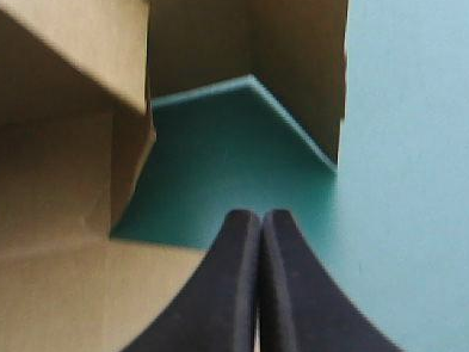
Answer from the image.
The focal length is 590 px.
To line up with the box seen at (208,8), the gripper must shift left.
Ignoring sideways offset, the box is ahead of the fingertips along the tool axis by 24.8 cm.
